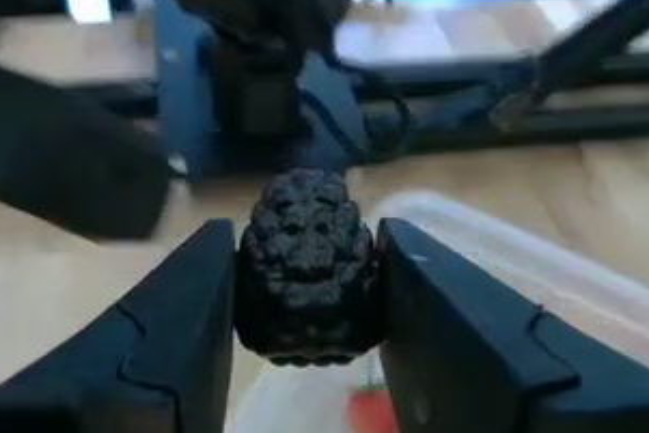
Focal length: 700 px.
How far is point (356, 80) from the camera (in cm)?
45.4
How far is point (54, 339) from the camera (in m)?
0.354
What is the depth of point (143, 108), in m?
0.457
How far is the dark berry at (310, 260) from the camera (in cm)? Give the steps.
True span: about 2.9 cm
Edge pixels: (310, 169), (310, 365)
Apparent span = 365 - 169 = 196 px
Depth = focal length * true span / apparent span = 700 * 2.9 / 196 = 10.4 cm
